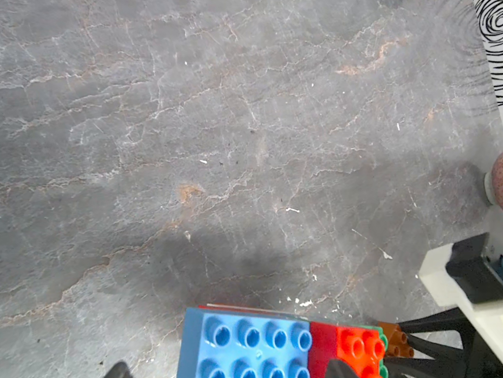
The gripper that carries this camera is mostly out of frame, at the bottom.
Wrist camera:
lateral offset of the blue brick located at <242, 352> from the gripper fingers, in meters? Answer: Maybe 0.007 m to the right.
